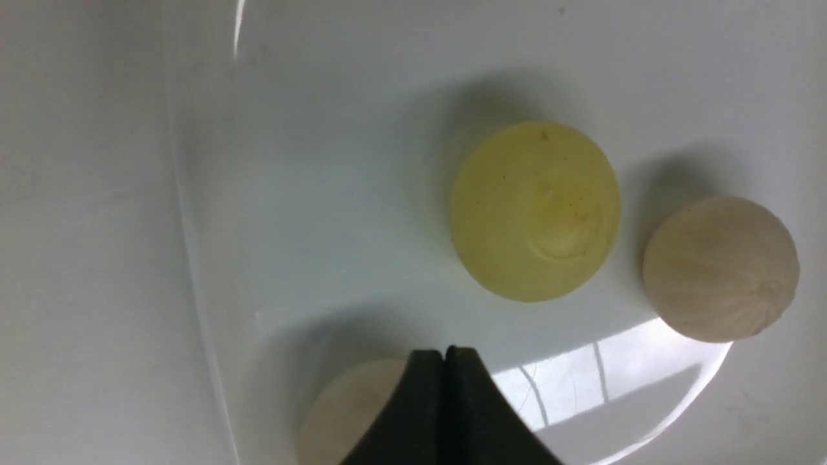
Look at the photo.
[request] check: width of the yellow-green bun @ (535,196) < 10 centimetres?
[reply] Yes
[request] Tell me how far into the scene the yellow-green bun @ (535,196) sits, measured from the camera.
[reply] Looks like 16.2 centimetres.
